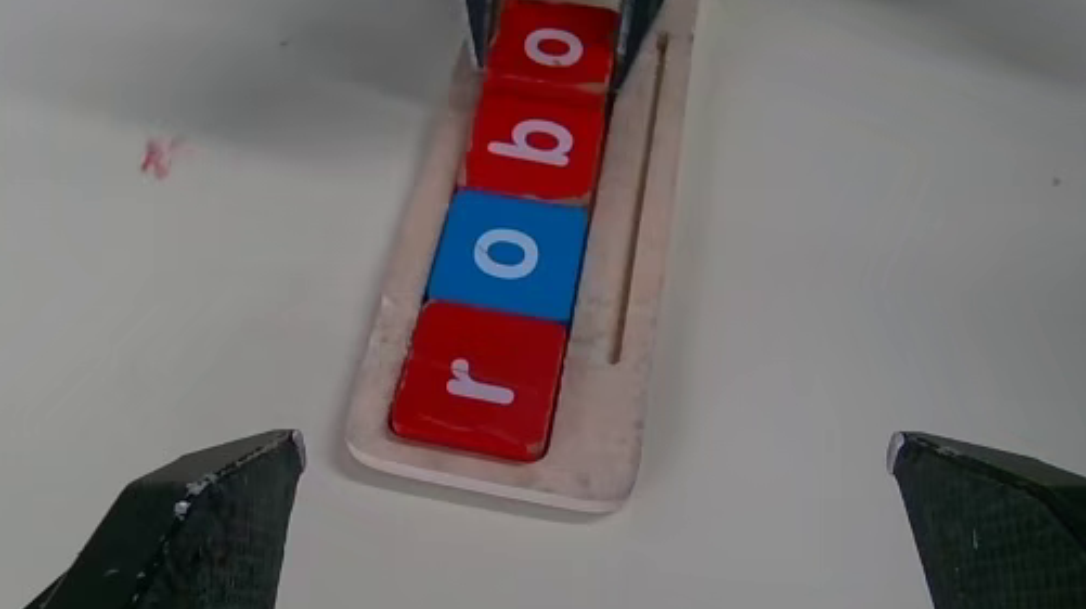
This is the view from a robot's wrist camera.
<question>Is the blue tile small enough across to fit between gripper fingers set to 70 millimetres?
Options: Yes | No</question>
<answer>Yes</answer>
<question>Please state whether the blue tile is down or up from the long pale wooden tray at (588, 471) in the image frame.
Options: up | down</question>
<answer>up</answer>
